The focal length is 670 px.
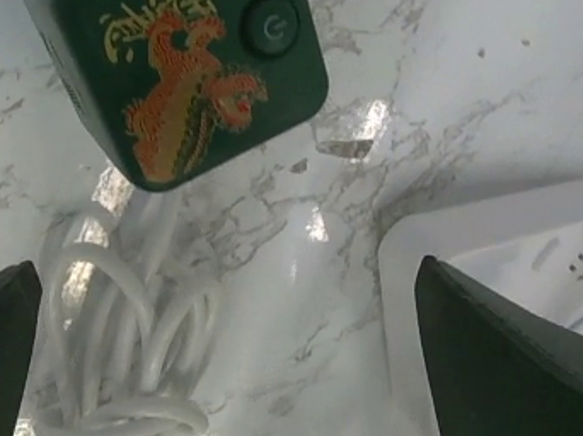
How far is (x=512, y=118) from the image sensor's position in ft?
1.02

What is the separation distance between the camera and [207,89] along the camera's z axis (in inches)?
5.93

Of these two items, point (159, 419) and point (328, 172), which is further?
point (328, 172)

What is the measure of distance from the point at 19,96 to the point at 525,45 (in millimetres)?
212

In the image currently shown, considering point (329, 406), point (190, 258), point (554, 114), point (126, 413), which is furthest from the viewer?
point (329, 406)

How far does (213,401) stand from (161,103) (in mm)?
202

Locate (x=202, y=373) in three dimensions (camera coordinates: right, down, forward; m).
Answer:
(-0.041, 0.071, 0.304)

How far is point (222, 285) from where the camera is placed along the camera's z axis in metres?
0.29

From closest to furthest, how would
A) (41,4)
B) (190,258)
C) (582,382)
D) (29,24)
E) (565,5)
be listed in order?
1. (582,382)
2. (41,4)
3. (29,24)
4. (190,258)
5. (565,5)

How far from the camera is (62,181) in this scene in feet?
0.79

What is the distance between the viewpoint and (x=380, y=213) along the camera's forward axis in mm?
306

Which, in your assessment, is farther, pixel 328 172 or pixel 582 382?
pixel 328 172

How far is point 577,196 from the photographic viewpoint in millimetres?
322

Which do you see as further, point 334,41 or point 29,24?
point 334,41

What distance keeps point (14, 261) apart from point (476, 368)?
0.19m

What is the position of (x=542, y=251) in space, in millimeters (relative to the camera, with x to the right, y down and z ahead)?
(107, 14, 297)

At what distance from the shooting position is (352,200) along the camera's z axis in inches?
11.66

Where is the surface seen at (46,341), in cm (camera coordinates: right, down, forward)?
(-10.0, 5.0, 26.6)

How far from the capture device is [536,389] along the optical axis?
0.307 feet

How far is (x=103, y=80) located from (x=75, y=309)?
15.0cm

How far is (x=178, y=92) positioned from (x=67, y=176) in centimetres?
10.9

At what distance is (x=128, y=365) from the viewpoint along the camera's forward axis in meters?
0.28

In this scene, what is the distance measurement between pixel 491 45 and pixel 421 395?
172 mm
